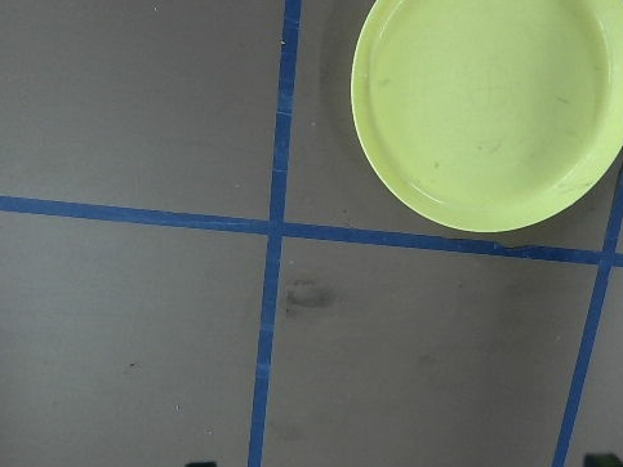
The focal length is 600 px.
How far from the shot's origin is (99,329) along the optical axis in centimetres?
42.6

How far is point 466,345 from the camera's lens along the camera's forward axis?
1.413 ft

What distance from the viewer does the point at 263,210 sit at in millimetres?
407

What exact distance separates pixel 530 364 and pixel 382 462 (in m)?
0.14

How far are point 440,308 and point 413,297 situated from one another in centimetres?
2.2

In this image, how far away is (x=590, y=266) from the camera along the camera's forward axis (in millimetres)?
417

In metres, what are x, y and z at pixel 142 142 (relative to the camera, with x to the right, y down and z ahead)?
(-0.109, -0.059, 0.396)

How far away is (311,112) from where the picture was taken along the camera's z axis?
15.39 inches

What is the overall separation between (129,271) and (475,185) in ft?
0.79

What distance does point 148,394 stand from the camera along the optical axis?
0.44 m

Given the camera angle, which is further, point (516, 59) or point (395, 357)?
point (395, 357)

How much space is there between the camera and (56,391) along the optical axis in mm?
437

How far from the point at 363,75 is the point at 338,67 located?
0.02m

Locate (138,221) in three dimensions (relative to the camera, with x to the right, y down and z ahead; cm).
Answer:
(-11.5, -0.8, 40.8)

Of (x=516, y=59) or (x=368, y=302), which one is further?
(x=368, y=302)

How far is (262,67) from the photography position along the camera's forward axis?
384mm

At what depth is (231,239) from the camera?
41.1 cm

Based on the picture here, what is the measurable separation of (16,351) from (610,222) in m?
0.43

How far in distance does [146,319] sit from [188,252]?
0.06 metres

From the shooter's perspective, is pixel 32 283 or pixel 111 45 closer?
pixel 111 45

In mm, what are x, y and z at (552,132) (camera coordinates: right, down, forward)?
(160, -68, 389)
